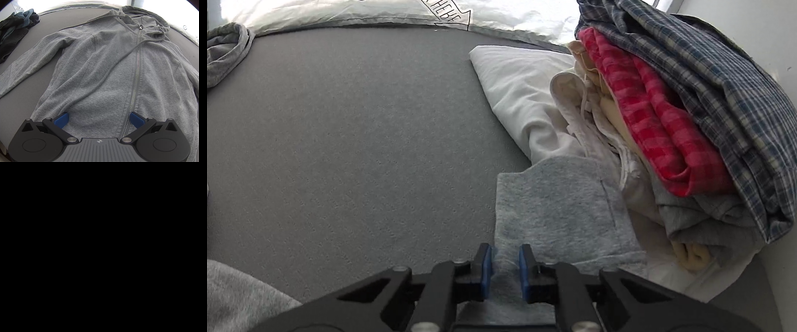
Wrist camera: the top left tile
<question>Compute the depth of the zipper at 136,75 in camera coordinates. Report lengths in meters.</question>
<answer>0.172m</answer>
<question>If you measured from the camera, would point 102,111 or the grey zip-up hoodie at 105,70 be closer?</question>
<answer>Point 102,111</answer>
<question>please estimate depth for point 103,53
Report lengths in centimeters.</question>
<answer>18.6cm</answer>
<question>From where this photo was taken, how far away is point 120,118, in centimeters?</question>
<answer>14.3cm</answer>
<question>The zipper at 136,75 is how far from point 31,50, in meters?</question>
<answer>0.329m</answer>
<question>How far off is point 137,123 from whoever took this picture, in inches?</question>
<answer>4.3in</answer>
